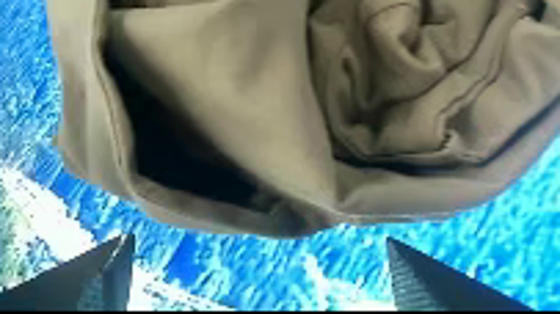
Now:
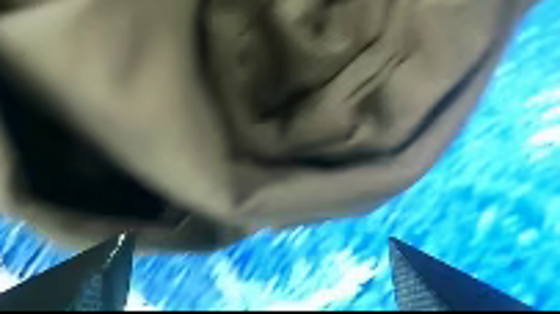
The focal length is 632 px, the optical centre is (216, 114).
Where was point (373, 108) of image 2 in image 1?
[460, 124]
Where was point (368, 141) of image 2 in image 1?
[457, 153]
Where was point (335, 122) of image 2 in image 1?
[424, 134]
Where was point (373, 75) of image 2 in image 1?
[464, 94]
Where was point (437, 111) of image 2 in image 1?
[521, 133]
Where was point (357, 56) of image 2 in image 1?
[447, 75]
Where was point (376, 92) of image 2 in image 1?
[465, 109]
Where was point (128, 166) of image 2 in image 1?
[234, 158]
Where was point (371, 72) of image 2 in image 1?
[460, 92]
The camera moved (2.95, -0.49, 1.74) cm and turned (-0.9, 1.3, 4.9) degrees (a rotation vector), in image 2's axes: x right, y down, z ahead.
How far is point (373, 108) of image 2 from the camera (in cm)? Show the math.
In image 1: (460, 124)
Lens distortion: small
Corrected for the turn = (460, 124) rotated by (0.9, -1.3, -4.9) degrees = (443, 94)
Disparity in x = 443 - 373 = 70 px
Pixels from centre = 443 - 216 = 227 px
Depth = (focal length · move right - pixels from centre · move ahead) / disparity = (632 · 2.95 - 227 · 1.74) / 70 = (1864.4 - 394.98) / 70 = 1469.42 / 70 = 21.0 cm
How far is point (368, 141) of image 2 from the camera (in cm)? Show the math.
In image 1: (457, 153)
Lens distortion: small
Corrected for the turn = (457, 153) rotated by (0.9, -1.3, -4.9) degrees = (443, 123)
Disparity in x = 443 - 368 = 75 px
Pixels from centre = 443 - 216 = 227 px
Depth = (focal length · move right - pixels from centre · move ahead) / disparity = (632 · 2.95 - 227 · 1.74) / 75 = (1864.4 - 394.98) / 75 = 1469.42 / 75 = 19.6 cm
